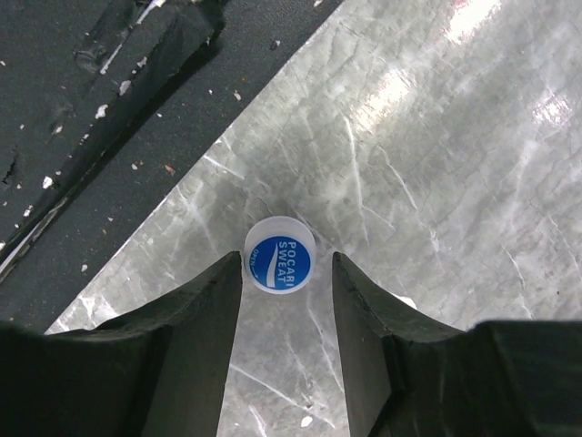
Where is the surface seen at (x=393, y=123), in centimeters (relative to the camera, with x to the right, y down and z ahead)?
(3.7, -3.6, 14.0)

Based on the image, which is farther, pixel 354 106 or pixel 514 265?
pixel 514 265

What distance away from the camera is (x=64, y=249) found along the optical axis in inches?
6.27

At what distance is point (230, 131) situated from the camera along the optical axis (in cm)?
13.9

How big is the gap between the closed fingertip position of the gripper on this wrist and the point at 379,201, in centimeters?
4.7

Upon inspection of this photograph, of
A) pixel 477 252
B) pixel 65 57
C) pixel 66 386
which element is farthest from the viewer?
pixel 477 252

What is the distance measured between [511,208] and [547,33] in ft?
0.22

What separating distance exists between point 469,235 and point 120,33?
160 mm

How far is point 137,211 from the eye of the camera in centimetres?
15.6

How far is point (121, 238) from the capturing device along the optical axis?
15.9cm

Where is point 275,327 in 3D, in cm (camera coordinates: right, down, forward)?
(-1.1, 5.3, 17.2)

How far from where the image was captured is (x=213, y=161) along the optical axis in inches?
5.65

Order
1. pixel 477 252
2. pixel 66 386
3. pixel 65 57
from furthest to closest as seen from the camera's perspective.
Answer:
pixel 477 252 > pixel 65 57 > pixel 66 386

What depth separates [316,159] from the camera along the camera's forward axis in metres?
0.14

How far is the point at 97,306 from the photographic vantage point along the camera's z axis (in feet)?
0.54

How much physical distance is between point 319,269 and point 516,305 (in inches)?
3.89

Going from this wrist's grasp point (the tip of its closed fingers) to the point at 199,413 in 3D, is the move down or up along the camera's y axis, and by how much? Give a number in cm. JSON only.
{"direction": "down", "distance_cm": 3.2}

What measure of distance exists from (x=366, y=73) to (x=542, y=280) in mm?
127

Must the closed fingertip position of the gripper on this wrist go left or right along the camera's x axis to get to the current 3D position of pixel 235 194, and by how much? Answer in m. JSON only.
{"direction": "left", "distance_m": 0.021}

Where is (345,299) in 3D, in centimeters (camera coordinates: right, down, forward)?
(1.3, 2.3, 10.2)

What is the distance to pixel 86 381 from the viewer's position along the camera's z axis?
49mm

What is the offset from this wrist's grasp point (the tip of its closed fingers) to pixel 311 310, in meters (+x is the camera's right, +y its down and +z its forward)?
(0.012, 0.026, 0.020)

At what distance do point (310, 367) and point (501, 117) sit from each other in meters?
0.14

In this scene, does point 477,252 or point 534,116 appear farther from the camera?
point 477,252

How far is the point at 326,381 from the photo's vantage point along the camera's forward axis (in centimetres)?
18.5

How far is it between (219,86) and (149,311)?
9.0cm

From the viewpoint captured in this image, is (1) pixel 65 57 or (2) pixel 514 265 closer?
(1) pixel 65 57
